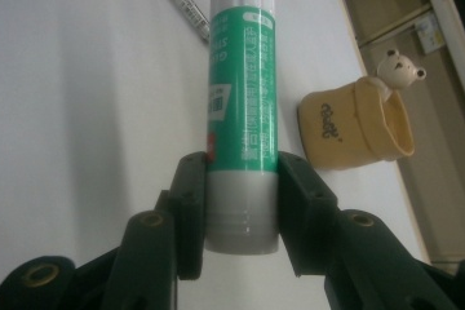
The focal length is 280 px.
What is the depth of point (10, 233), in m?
0.113
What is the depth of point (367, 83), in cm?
23.4
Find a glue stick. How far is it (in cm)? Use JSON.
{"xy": [243, 146], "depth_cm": 7.7}
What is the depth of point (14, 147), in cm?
12.2
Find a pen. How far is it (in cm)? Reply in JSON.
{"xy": [195, 16], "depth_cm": 21.3}
